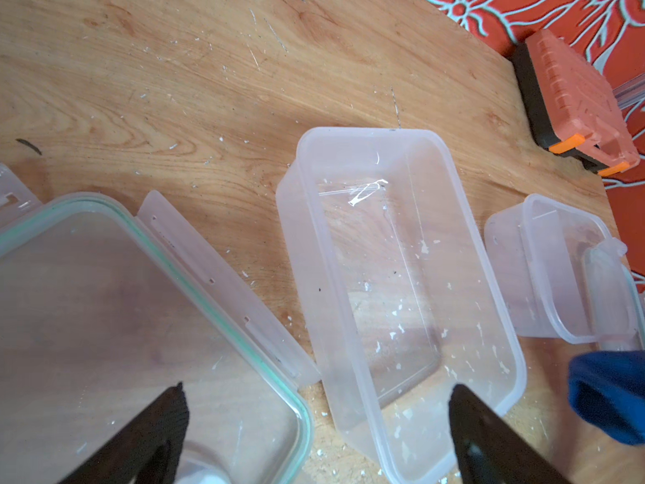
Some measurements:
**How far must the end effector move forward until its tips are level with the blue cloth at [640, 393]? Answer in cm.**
Around 9.3 centimetres.

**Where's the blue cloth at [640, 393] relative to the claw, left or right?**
Right.

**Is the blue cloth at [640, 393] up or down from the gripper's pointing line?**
Down.

